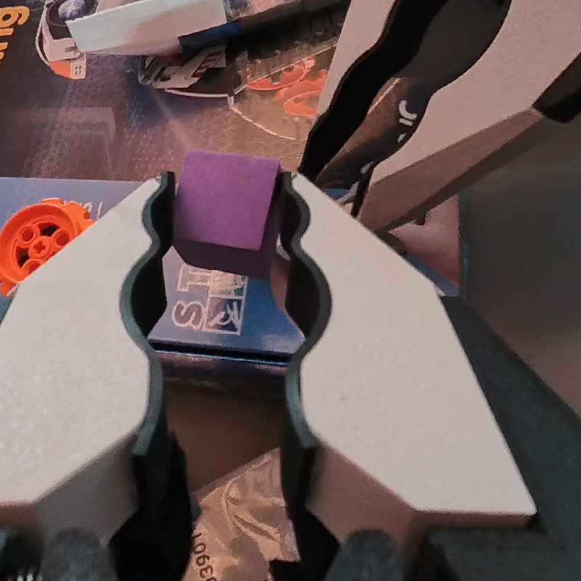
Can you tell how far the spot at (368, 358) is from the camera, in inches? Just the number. 3.4
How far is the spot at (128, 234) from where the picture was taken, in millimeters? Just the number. 105
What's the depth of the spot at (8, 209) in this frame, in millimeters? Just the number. 204
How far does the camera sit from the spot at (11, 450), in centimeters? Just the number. 6.7
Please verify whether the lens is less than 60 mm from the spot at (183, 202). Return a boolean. False
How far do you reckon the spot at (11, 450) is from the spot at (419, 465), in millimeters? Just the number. 49
